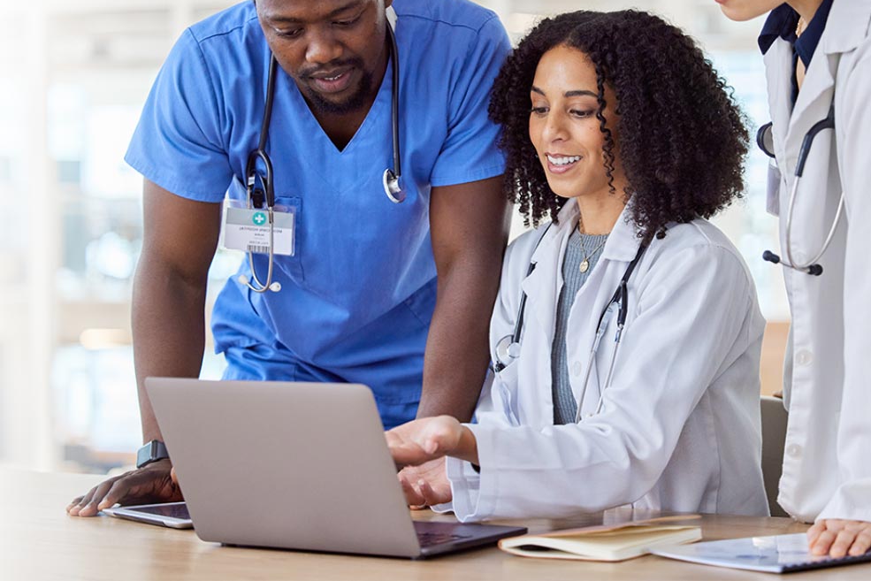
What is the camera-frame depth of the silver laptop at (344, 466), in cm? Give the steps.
Opposite edges: (186, 509), (525, 531)
True size parallel to the image plane ≈ 34.7 cm
Size in pixels = √((525 − 186)² + (531 − 509)²) = 340 px
Focal length ≈ 2710 px
Depth = focal length × true size ÷ size in pixels = 2710 × 34.7 ÷ 340 = 276.6 cm
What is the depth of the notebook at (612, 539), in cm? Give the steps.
Opposite edges: (505, 552), (701, 527)
True size parallel to the image plane ≈ 20.2 cm
Size in pixels = √((701 − 505)² + (552 − 527)²) = 198 px
Depth = focal length × true size ÷ size in pixels = 2710 × 20.2 ÷ 198 = 276.5 cm
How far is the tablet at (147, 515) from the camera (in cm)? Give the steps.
Opposite edges: (102, 513), (187, 508)
True size parallel to the image plane ≈ 9.5 cm
Size in pixels = √((187 − 102)² + (513 − 508)²) = 85 px
Depth = focal length × true size ÷ size in pixels = 2710 × 9.5 ÷ 85 = 302.9 cm
